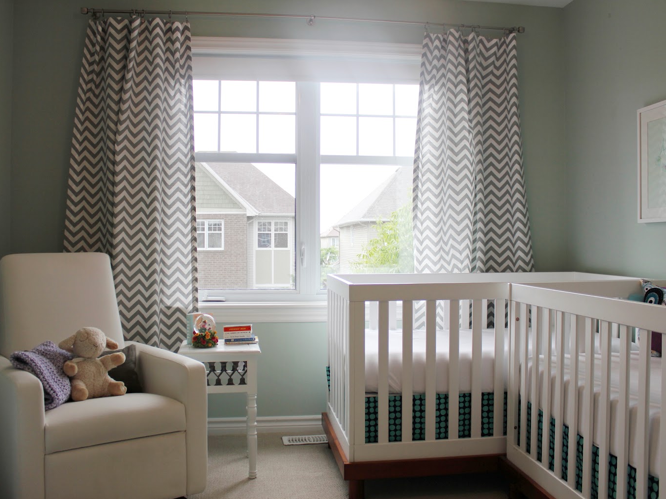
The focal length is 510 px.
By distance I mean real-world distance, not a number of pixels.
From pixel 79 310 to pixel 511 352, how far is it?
184cm

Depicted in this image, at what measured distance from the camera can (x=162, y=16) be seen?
2.70 meters

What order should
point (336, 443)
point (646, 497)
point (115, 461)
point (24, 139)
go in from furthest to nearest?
point (24, 139) → point (336, 443) → point (115, 461) → point (646, 497)

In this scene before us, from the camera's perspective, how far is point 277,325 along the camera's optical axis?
2.81m

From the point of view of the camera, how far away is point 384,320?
75.5 inches

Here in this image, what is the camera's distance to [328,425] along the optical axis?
2464mm

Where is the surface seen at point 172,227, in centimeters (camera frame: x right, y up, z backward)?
(-83, 11, -263)

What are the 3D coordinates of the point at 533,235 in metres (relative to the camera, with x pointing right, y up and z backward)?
(1.17, 0.08, -2.99)

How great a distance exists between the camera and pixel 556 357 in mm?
1698

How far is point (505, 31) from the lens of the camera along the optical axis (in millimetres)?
2919

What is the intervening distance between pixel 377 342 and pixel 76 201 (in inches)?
65.6

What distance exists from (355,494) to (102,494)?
3.03 ft

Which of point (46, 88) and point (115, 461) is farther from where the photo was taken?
point (46, 88)

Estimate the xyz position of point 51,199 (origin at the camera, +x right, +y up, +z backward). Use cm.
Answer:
(-147, 26, -266)

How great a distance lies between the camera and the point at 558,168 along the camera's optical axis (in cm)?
303

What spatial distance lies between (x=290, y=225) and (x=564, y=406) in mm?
1707

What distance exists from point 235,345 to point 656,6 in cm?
247

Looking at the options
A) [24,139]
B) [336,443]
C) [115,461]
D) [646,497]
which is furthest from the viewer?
[24,139]

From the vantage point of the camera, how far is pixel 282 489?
82.8 inches

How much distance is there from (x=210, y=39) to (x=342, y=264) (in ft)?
4.65

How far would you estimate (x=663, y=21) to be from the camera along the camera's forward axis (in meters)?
2.31

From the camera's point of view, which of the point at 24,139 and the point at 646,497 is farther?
the point at 24,139
